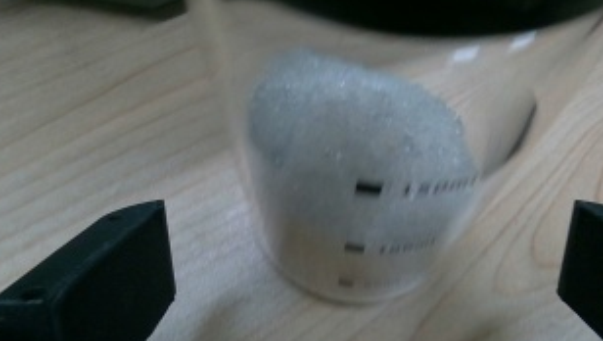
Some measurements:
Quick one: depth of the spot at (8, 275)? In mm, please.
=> The camera is 118mm from the spot at (8, 275).
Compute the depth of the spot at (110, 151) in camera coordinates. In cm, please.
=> It's roughly 13.9cm from the lens.
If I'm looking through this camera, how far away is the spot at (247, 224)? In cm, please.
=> The spot at (247, 224) sits about 12.4cm away.
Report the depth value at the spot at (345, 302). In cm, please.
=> 11.2cm.
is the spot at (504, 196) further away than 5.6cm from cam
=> yes
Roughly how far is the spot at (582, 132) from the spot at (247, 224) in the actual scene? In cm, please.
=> Looks like 11.6cm.
